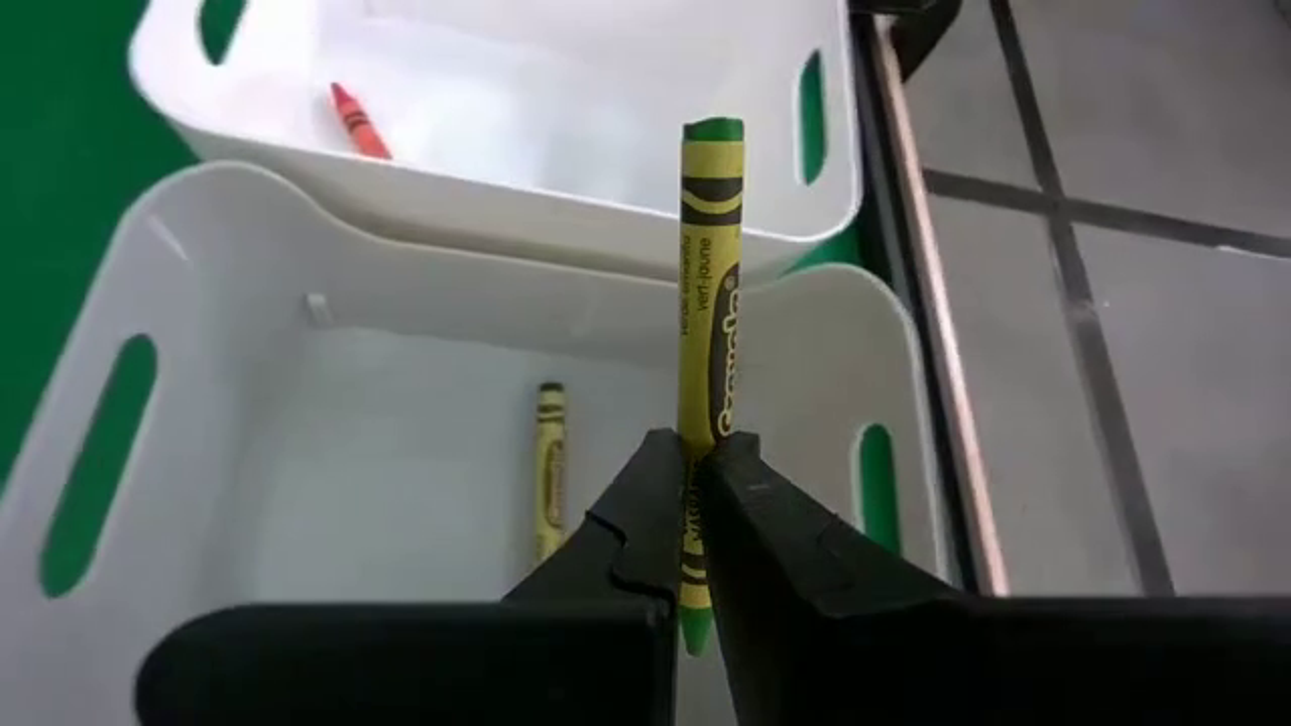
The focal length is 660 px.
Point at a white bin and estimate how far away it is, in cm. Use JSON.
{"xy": [505, 91], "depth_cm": 28.1}
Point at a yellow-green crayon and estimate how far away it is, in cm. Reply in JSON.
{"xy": [702, 303], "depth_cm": 9.2}
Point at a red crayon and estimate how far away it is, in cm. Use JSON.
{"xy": [358, 122], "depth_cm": 24.9}
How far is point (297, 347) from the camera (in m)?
0.213
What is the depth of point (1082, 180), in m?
1.642
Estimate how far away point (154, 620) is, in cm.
16.2
